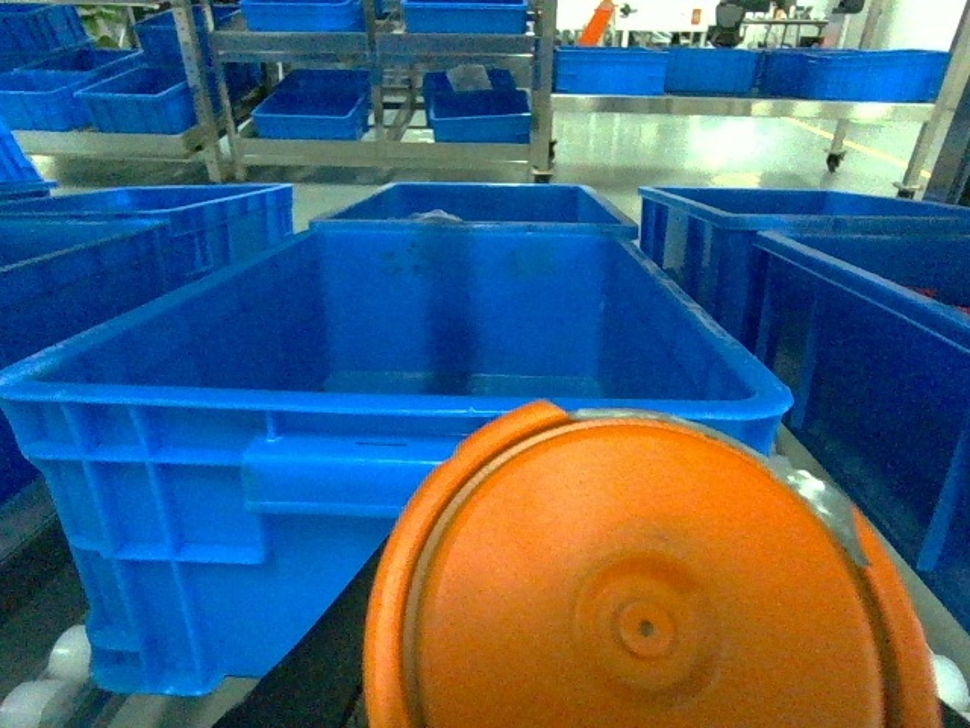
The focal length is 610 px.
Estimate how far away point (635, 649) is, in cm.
6.7
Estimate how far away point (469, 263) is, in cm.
62.0
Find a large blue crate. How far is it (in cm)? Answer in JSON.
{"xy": [270, 408], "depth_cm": 22.4}
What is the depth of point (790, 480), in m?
0.076
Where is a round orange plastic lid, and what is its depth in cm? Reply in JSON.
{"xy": [611, 569], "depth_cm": 7.2}
